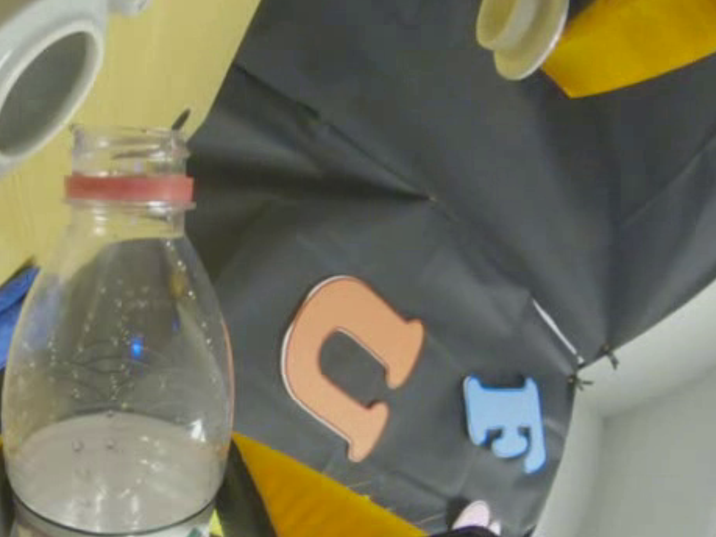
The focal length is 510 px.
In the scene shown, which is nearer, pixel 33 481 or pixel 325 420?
pixel 33 481

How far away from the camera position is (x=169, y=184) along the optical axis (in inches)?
3.95

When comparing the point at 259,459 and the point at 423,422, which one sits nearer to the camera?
the point at 259,459

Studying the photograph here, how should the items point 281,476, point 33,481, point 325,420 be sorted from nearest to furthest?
point 33,481 < point 281,476 < point 325,420

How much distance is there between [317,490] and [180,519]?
3.3cm

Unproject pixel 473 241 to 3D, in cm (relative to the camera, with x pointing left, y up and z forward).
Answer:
(-21.2, 5.2, 91.0)

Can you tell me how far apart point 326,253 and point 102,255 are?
71.8 centimetres

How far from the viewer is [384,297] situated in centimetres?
84.3

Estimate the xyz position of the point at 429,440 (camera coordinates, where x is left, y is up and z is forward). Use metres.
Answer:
(-0.142, -0.306, 0.805)

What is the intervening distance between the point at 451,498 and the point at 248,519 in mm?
818

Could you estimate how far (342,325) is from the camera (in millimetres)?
798

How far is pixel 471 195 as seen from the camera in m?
0.945

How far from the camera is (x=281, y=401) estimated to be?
0.751 m

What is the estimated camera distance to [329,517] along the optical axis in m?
0.102

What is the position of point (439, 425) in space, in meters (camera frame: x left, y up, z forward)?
(-0.155, -0.280, 0.816)

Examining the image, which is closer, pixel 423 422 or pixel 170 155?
pixel 170 155

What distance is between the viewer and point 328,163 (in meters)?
0.846

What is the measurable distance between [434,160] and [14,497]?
912mm

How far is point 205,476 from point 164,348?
37mm

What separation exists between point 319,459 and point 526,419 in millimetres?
397

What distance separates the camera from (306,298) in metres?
0.787

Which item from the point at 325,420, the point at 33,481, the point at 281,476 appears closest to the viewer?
the point at 33,481

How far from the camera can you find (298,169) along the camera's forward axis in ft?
2.721
